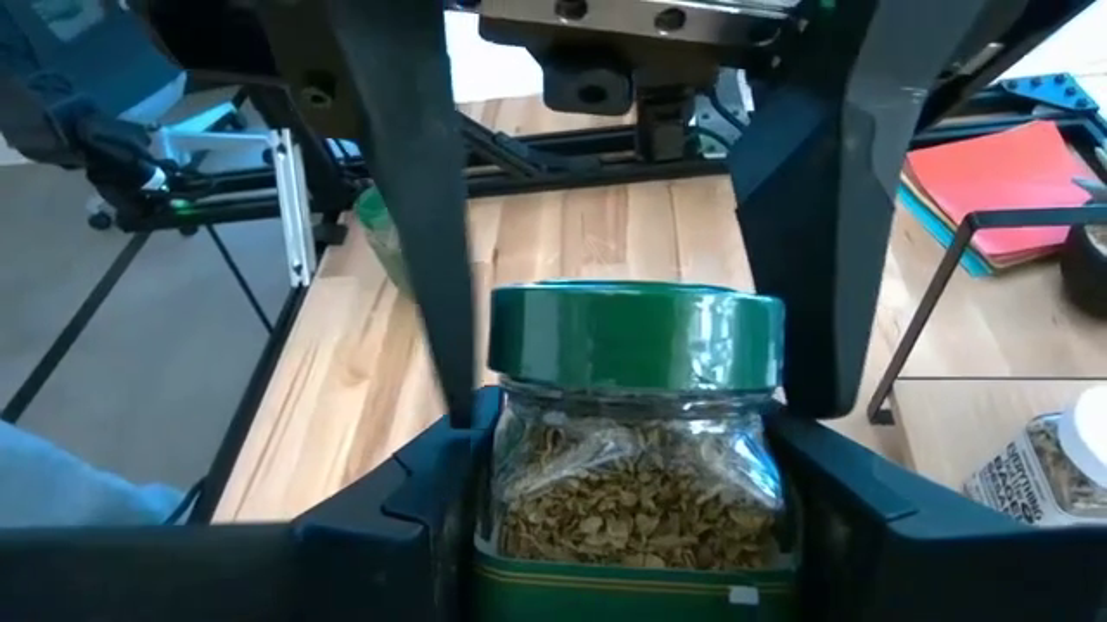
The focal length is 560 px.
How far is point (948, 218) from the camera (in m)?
0.462
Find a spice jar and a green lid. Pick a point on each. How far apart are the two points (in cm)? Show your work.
Spice jar: at (635, 477), depth ≈ 6.9 cm
Green lid: at (585, 334), depth ≈ 7.1 cm
Gap across the image ≈ 1.9 cm
Depth gap = 7.1 − 6.9 = 0.2 cm
Straight-line distance = √(gap across the image² + depth gap²) = √(1.9² + 0.2²) = 1.9 cm
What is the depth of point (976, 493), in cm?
29.0
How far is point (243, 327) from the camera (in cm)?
159.1
